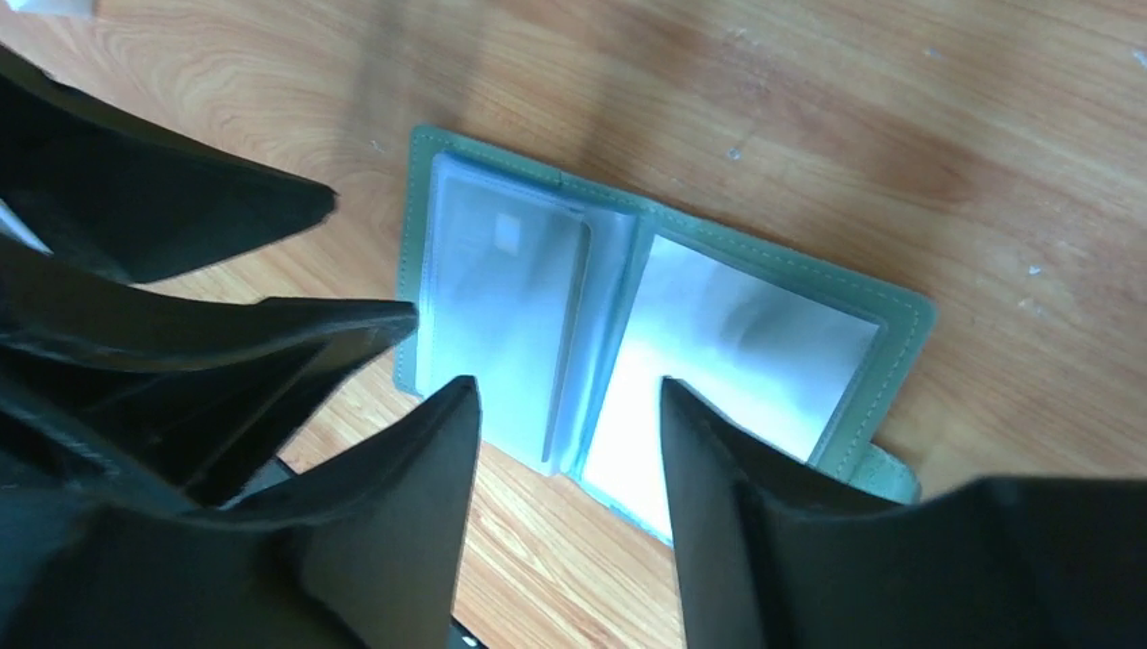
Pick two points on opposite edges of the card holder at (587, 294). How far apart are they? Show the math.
Real size ≈ 16.3 cm
Opposite edges: (399, 277), (870, 444)
Size in the image = √((870 - 399)² + (444 - 277)²) = 500 px
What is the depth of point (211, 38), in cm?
23.3
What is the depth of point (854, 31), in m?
0.123
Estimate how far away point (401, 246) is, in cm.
21.3
